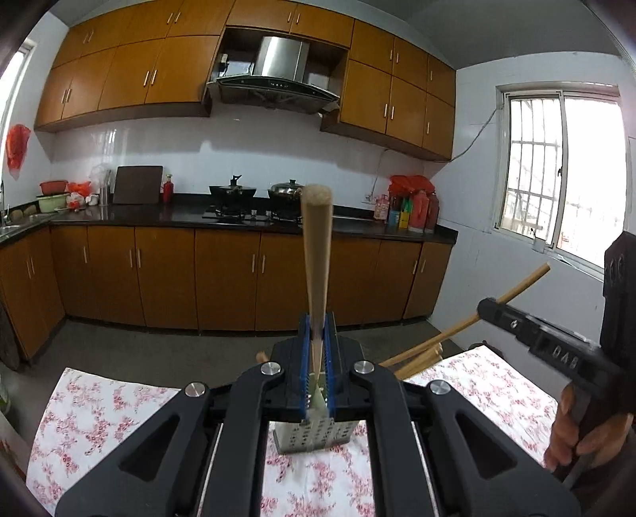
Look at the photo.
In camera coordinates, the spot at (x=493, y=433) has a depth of 4.2 centimeters.
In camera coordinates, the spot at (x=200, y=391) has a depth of 6.4 centimeters.
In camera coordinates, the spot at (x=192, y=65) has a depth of 104.4 centimeters.
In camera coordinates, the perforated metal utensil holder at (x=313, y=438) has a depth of 31.0 centimeters.
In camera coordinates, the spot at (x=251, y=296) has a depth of 148.2 centimeters.
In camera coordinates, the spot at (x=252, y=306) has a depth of 150.3 centimeters.
